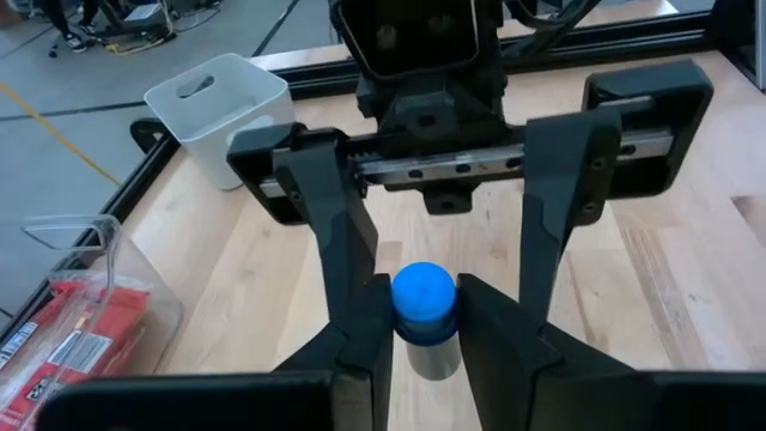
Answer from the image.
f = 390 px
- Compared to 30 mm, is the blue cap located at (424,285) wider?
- No.
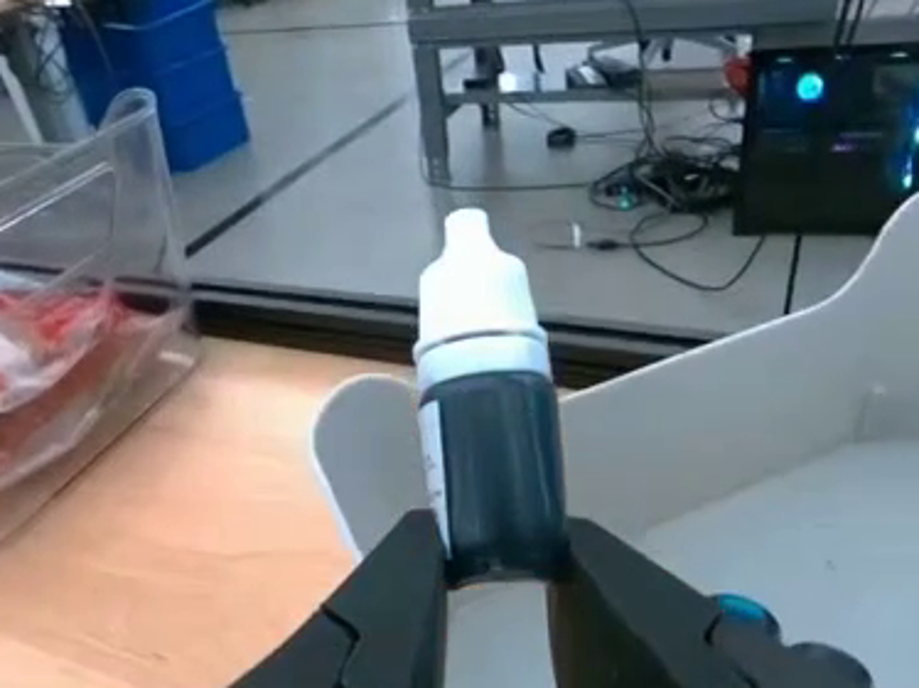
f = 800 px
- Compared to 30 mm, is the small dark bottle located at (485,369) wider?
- No.
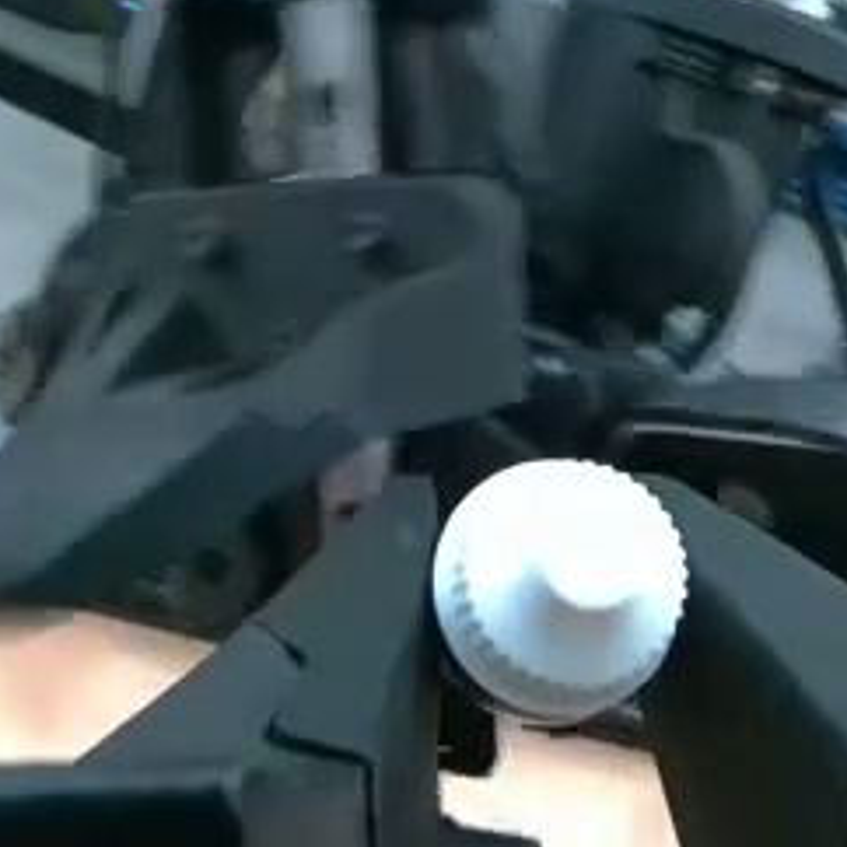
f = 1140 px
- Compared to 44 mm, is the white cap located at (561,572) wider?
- No.
